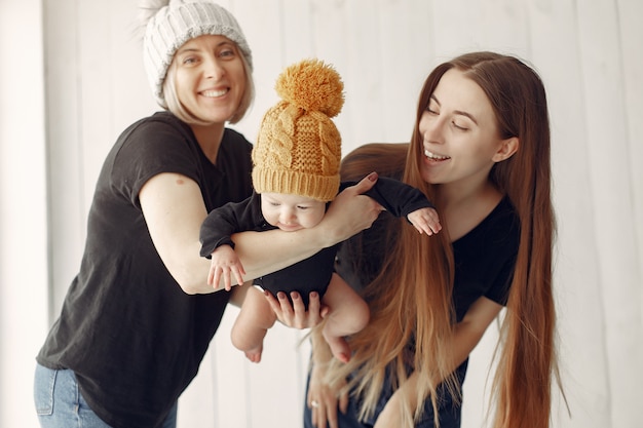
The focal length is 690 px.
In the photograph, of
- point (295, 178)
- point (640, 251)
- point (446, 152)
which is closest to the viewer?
point (295, 178)

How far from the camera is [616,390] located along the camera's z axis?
165 centimetres

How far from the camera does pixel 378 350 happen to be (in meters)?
1.42

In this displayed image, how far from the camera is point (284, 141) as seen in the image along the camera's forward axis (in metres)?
0.98

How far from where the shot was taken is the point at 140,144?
1.12m

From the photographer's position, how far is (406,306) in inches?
54.1

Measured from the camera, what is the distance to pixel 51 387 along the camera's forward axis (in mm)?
1272

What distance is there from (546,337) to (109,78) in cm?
140

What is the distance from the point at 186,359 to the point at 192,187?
39cm

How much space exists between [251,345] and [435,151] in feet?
1.65

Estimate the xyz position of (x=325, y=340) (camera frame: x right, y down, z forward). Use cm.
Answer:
(1, 27, 148)

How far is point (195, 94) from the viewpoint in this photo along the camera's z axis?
1.21 metres

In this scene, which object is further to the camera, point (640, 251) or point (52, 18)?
point (52, 18)

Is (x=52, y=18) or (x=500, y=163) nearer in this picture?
(x=500, y=163)

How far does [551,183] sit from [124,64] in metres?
1.26

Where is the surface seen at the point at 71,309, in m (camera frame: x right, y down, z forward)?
(-0.46, 0.18, 1.27)

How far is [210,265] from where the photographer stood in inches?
41.0

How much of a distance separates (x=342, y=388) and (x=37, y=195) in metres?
1.06

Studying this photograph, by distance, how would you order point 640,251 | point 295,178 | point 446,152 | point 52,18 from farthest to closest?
point 52,18
point 640,251
point 446,152
point 295,178

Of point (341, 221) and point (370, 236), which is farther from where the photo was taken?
point (370, 236)

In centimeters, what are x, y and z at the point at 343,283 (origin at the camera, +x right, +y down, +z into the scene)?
(4, 13, 126)

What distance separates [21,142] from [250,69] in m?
0.98

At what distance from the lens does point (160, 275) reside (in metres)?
1.23
